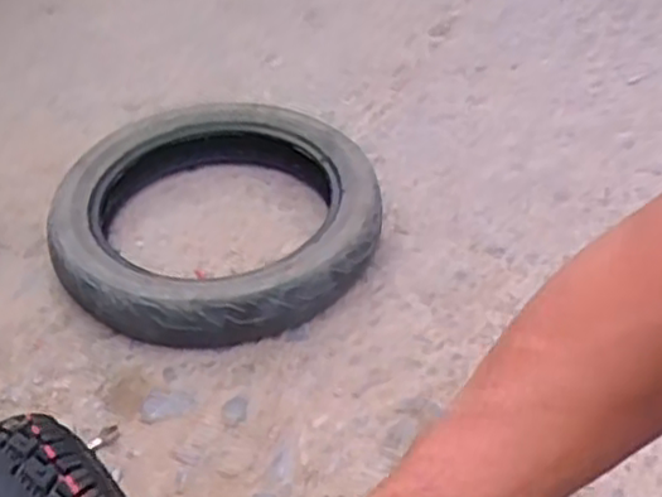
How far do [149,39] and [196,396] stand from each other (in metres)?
0.708

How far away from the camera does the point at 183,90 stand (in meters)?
1.200

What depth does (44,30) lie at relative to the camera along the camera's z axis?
4.314 ft

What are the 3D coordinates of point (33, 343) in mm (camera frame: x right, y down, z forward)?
(-300, 96, 839)

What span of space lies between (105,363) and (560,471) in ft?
1.810

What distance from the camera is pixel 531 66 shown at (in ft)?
4.119

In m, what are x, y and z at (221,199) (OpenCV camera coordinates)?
(-0.131, -0.058, 0.987)

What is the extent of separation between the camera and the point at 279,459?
730mm

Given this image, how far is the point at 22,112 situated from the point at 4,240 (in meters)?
0.253

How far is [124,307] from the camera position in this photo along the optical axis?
0.789 m

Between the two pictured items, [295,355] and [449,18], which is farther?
[449,18]

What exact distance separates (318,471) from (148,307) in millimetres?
223

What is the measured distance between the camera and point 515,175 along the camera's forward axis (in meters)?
1.035

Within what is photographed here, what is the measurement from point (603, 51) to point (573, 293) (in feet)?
3.395

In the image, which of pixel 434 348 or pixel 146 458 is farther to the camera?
pixel 434 348

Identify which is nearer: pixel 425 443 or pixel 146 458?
pixel 425 443

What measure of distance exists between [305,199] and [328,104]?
0.210 meters

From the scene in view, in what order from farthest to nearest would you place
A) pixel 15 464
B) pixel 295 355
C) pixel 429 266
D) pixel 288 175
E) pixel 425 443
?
1. pixel 288 175
2. pixel 429 266
3. pixel 295 355
4. pixel 425 443
5. pixel 15 464

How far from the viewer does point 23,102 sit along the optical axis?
112.9 cm

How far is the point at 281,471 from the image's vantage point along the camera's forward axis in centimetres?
72.2

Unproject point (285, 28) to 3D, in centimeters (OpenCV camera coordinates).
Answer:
(-7.3, -35.4, 132.8)

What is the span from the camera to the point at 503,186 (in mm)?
1023

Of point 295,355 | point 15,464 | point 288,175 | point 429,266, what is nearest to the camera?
point 15,464
